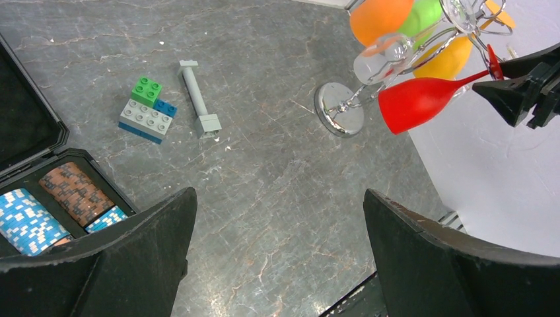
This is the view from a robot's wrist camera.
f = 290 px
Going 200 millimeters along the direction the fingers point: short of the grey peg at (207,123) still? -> yes
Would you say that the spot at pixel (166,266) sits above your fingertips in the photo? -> no
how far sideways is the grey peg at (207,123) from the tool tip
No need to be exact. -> left by 12 centimeters
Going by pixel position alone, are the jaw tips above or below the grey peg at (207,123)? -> below
